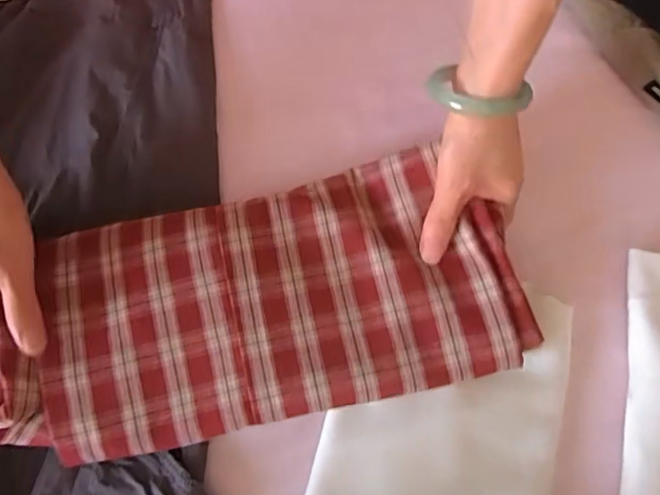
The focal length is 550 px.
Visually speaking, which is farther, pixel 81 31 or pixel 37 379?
pixel 81 31

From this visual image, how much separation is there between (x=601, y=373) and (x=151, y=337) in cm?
31.9

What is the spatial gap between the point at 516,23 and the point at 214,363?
286mm

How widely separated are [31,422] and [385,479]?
240 mm

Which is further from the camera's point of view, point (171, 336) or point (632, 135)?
point (632, 135)

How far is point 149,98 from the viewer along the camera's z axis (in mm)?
451

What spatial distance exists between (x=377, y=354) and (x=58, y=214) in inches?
10.81

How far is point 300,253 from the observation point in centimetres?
40.2

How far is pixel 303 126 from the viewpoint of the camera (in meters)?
0.474

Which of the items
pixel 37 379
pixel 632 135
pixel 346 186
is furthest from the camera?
pixel 632 135

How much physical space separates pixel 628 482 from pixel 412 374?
0.528ft

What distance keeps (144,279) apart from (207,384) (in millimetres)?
86

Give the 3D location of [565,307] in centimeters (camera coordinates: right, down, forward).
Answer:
(17.1, 4.3, 42.1)

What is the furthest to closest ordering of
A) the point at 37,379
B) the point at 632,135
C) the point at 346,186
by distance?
the point at 632,135, the point at 346,186, the point at 37,379

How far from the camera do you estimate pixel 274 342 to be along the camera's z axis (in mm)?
381

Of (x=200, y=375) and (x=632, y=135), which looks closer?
(x=200, y=375)

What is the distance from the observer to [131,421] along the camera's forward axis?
1.215ft

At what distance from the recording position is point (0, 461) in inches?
14.98

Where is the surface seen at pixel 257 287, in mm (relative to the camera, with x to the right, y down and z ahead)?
(-52, 28, 387)

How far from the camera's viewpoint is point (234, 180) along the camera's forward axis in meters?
0.452

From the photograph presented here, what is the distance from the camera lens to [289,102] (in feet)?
1.574

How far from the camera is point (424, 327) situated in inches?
15.39

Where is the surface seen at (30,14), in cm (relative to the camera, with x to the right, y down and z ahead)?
(-26.1, -20.3, 45.1)
